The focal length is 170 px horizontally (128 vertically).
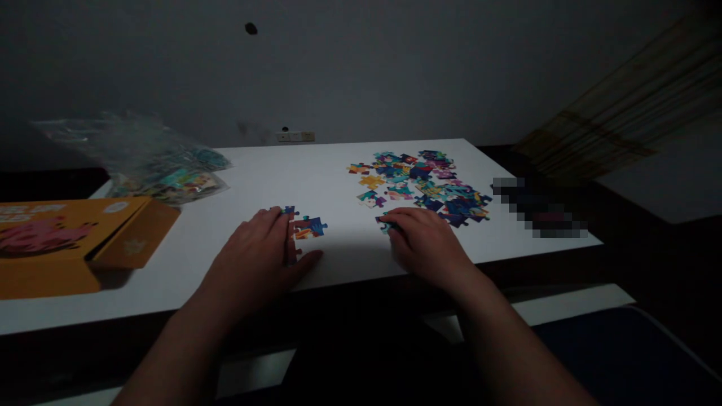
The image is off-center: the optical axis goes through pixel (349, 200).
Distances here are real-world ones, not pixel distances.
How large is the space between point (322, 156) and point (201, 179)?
260mm

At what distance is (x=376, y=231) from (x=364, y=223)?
0.028 metres

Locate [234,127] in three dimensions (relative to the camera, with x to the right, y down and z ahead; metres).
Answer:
(-0.751, -0.631, 1.137)

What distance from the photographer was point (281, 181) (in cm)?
37.5

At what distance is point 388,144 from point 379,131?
0.881 meters

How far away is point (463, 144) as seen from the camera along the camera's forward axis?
0.513m

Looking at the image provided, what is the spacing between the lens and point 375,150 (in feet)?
1.566

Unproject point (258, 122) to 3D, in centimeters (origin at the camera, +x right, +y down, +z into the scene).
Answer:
(-59.6, -67.9, 113.9)

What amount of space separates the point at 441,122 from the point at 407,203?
134.7 cm

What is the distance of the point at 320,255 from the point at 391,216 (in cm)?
13.4

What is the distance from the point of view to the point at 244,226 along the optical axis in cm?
27.0

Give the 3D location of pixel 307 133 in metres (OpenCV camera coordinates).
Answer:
(-0.290, -0.609, 1.201)

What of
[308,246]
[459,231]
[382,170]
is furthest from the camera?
[382,170]

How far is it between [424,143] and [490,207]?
29.6 cm

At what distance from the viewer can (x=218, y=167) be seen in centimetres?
38.4

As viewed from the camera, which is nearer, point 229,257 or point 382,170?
point 229,257

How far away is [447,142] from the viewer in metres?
0.521

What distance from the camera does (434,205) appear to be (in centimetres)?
34.4

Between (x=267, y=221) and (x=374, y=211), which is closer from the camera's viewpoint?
(x=267, y=221)

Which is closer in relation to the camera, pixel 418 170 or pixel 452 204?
pixel 452 204

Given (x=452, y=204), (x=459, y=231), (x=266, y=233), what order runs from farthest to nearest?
(x=452, y=204)
(x=459, y=231)
(x=266, y=233)

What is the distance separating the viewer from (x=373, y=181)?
0.386 metres

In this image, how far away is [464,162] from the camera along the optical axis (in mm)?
447
